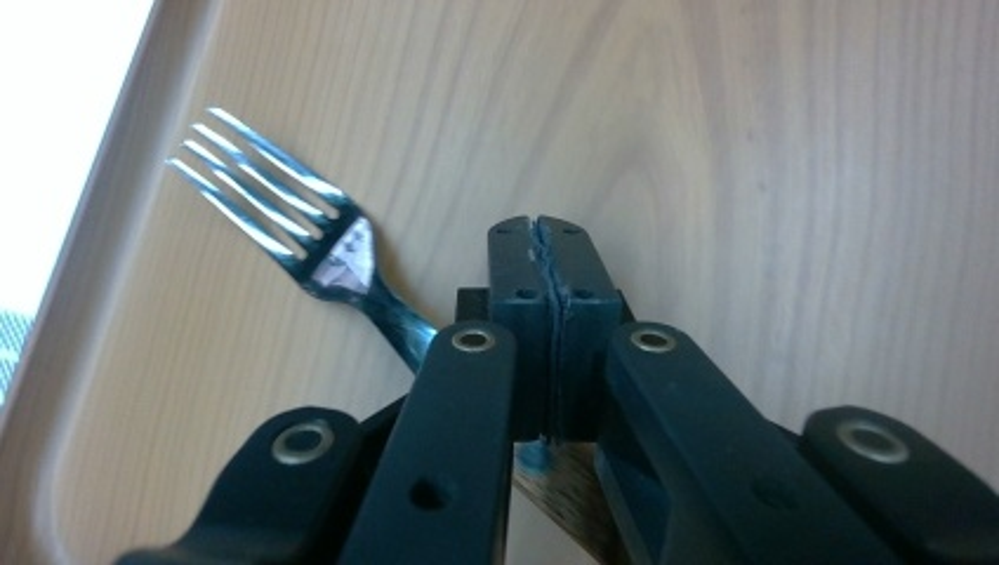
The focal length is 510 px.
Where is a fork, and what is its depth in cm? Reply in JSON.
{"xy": [307, 217], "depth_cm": 13.3}
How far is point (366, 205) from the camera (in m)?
0.129
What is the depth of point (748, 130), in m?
0.109
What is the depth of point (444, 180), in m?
0.125
